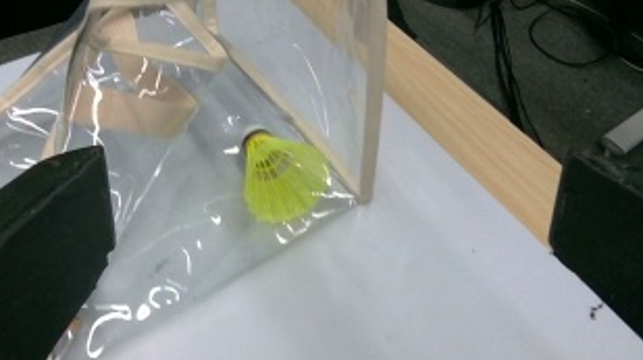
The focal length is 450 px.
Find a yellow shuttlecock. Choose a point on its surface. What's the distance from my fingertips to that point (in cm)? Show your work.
Where the fingertips would meet: pixel (328, 169), depth ≈ 11.2 cm
Yellow shuttlecock: pixel (279, 175), depth ≈ 33.9 cm
Forward = object depth − fingertip depth = 33.9 − 11.2 = 22.7 cm
Right of the fingertips ≈ -1.8 cm
Down from the fingertips ≈ 2.2 cm
Distance = √(forward² + right² + down²) = √(22.7² + (-1.8)² + 2.2²) = 22.9 cm
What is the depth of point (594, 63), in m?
1.448
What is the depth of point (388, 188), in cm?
36.3
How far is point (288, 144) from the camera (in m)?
0.344
